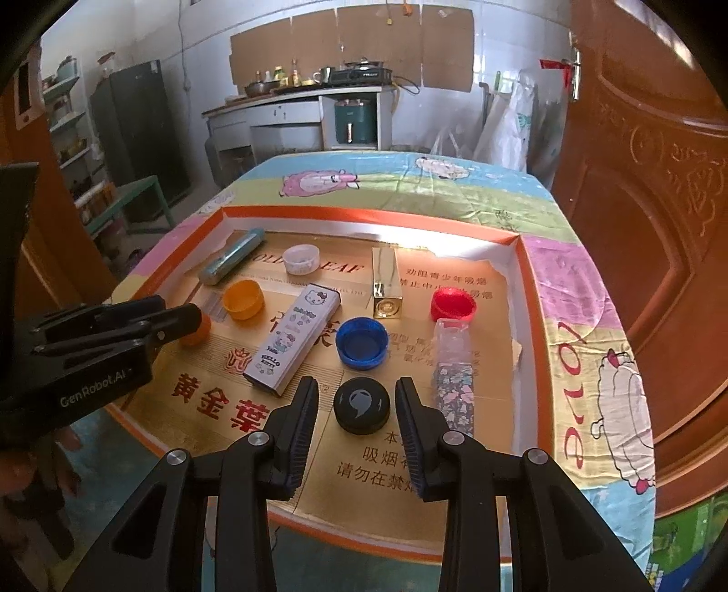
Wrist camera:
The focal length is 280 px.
Answer this for the image: the spot at pixel (287, 292) closer to the camera than the black lid at (362, 405)? -> no
Answer this for the image: the spot at pixel (570, 242) closer to the camera than the spot at pixel (312, 333)? -> no
Answer this for the image: the spot at pixel (185, 354) closer to the camera than the spot at pixel (366, 451)? -> no
Answer this for the image: the spot at pixel (145, 252) closer to the camera than the spot at pixel (215, 363)? -> no
Find the real distance, not the image one, between the spot at pixel (145, 252) and the black lid at (362, 405). -> 1.793 m
How far off is the spot at pixel (366, 451) from the spot at pixel (312, 333)? -> 0.076 m
